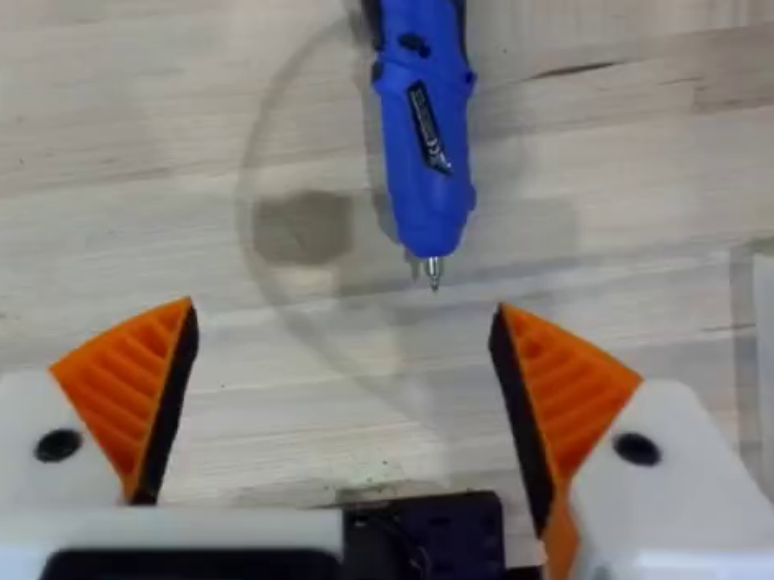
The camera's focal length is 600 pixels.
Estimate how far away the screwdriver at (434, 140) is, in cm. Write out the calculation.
True size ~ 4.5 cm
Endpoints: (385, 147), (468, 136)
Apparent size = sqrt((468 - 385)**2 + (147 - 136)**2) = 84 px
Distance from the camera = focal length * true size / apparent size = 600 * 4.5 / 84 = 32.1 cm
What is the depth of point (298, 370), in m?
0.403
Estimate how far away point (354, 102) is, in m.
0.353
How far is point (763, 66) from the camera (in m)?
0.347
